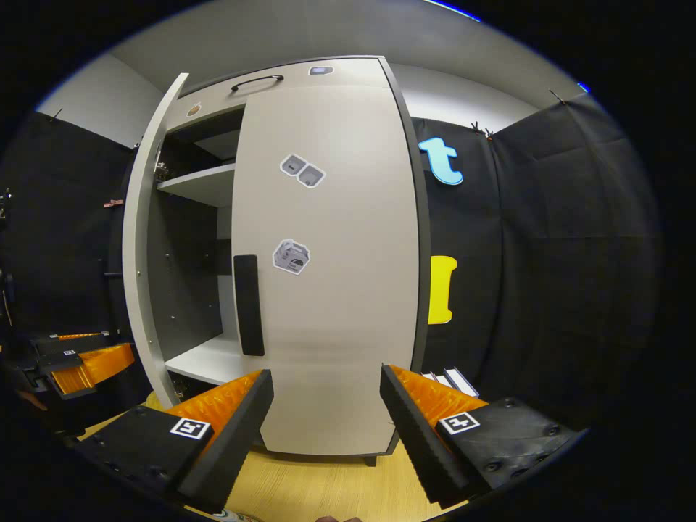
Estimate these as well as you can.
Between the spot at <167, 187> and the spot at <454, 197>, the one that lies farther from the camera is the spot at <454, 197>.
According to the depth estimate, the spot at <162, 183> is 35 cm from the camera.
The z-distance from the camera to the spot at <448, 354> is 91 cm.
